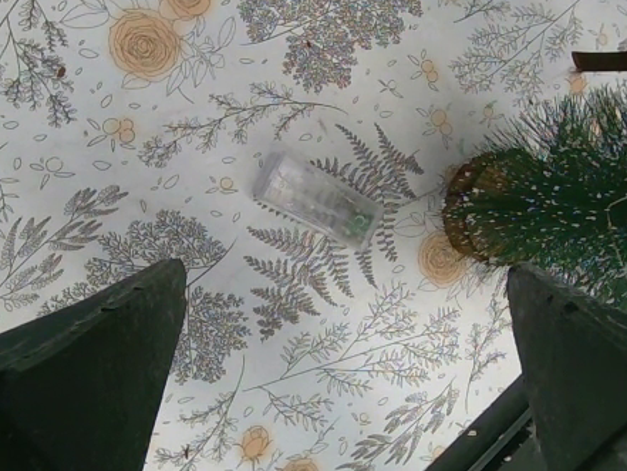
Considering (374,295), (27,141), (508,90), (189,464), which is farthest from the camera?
(508,90)

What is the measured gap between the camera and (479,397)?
0.403 m

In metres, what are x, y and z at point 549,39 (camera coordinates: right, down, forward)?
(0.184, -0.153, 0.412)

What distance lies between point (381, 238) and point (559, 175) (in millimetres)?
158

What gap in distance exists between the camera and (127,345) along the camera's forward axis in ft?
0.377

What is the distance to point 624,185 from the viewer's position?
19.4cm

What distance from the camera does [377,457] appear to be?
1.246 feet

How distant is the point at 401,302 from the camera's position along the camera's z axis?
1.249ft

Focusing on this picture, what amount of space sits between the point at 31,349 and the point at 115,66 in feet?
0.870

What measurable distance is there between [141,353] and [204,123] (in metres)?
0.233

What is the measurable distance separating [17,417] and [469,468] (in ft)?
1.287

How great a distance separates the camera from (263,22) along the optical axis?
0.342 meters

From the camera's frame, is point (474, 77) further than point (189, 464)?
Yes

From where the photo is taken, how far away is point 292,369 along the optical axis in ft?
1.175

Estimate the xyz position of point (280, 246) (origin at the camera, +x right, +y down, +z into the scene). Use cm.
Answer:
(-2.0, 0.7, 35.2)

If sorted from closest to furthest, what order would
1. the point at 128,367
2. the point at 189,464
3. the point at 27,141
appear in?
the point at 128,367
the point at 27,141
the point at 189,464

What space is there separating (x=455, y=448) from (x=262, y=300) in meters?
0.184

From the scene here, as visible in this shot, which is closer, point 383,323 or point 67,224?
point 67,224

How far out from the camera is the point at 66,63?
1.015 feet

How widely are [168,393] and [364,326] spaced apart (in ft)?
0.421

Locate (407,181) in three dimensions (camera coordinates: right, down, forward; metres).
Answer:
(0.065, -0.037, 0.378)

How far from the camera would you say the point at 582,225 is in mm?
219

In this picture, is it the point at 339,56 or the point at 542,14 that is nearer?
the point at 339,56
